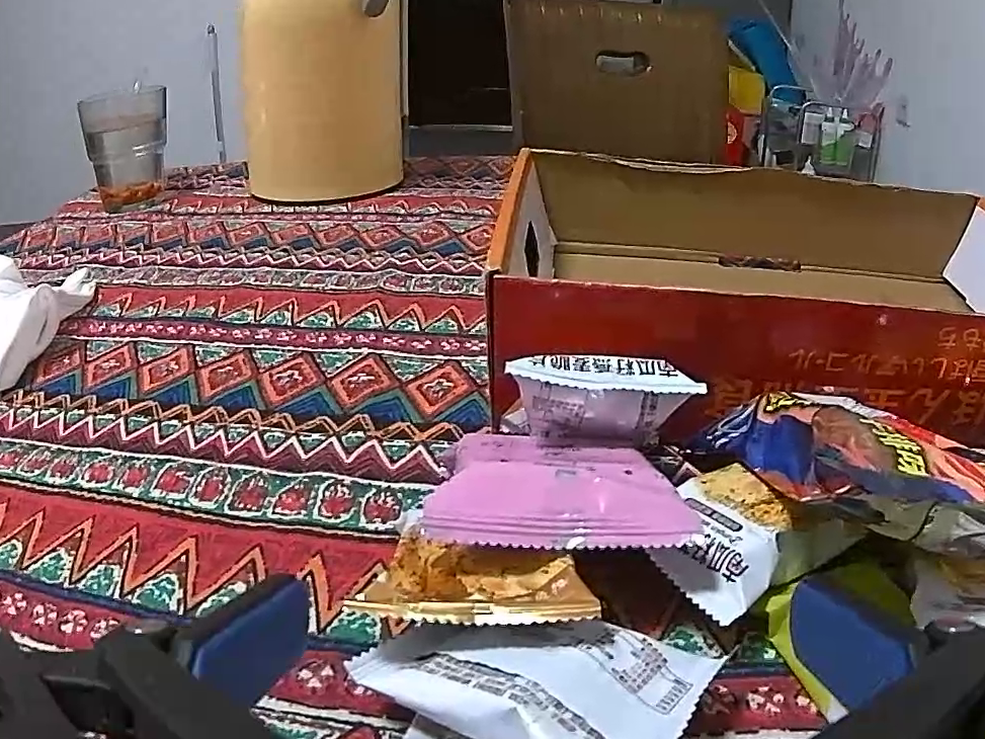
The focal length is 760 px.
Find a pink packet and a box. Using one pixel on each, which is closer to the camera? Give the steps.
Pink packet: at (514, 488), depth ≈ 20.8 cm
Box: at (796, 250), depth ≈ 48.5 cm
Compare the depths: 20.8 < 48.5
Closer: pink packet
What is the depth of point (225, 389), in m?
0.33
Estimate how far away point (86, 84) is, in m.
2.40
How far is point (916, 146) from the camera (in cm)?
171.2
